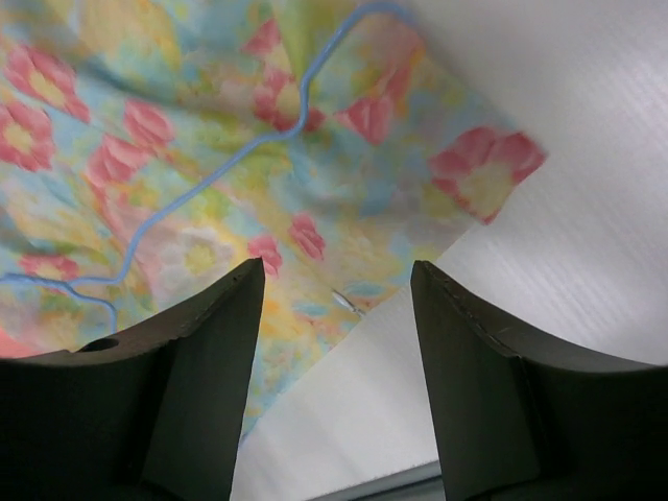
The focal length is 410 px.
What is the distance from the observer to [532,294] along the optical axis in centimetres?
22.9

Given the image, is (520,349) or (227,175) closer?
(520,349)

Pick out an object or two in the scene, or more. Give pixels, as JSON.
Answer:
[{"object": "hanger wire", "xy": [208, 180]}]

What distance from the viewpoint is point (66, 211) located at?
0.273 meters

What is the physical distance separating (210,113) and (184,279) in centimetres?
12.0

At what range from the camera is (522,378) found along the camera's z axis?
66 mm

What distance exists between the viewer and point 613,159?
0.640 ft

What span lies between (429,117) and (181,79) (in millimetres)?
135

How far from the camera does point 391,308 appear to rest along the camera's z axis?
0.270 m

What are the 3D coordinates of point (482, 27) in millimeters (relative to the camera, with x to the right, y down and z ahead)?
(75, -111, 196)

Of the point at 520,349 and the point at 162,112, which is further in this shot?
the point at 162,112

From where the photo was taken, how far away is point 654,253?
19.7cm

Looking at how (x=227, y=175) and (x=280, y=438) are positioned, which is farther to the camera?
(x=280, y=438)

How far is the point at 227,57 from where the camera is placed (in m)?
0.215

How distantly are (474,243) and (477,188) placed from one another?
0.035m

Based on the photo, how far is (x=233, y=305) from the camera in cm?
10.5

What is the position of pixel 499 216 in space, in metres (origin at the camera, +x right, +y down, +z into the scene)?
(0.094, -0.020, 0.225)

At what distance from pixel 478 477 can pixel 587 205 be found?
0.561ft
